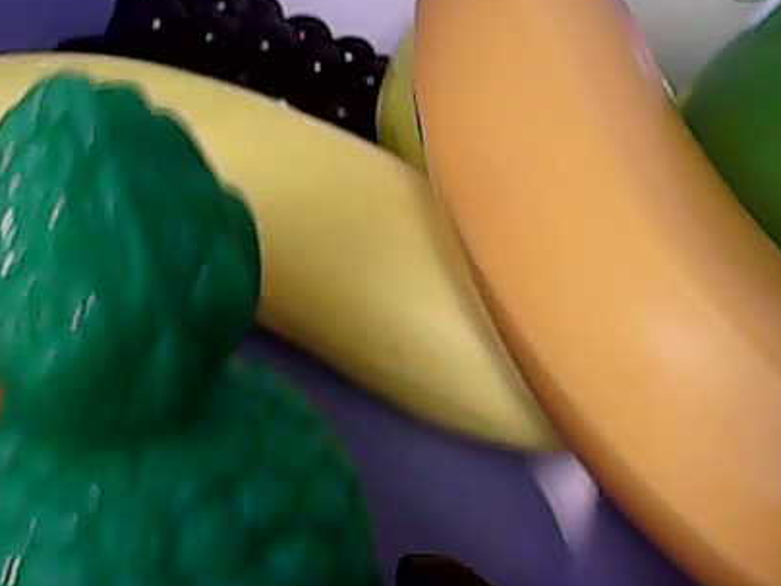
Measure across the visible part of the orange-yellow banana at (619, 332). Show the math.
True size ≈ 3.3 cm
Opposite edges: (535, 393), (761, 230)
Size in pixels = sqrt((761 - 535)^2 + (393 - 230)^2) = 279 px
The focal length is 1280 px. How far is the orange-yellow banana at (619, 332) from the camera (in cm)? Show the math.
Depth = focal length * true size / size in pixels = 1280 * 3.3 / 279 = 15.1 cm
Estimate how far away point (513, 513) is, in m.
0.175
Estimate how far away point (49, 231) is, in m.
0.098
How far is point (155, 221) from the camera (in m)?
0.100
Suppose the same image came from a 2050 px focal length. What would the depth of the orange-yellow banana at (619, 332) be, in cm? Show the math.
Depth = focal length * true size / size in pixels = 2050 * 3.3 / 279 = 24.2 cm
